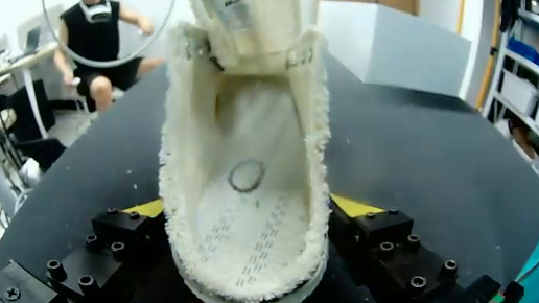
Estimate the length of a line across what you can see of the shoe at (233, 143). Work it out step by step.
Actual span ≈ 7.2 cm
Edge pixels: (160, 144), (327, 143)
Apparent span = √((327 - 160)² + (144 - 143)²) = 167 px
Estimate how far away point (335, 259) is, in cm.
9.5
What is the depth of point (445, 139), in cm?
20.4
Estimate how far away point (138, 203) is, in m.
0.126
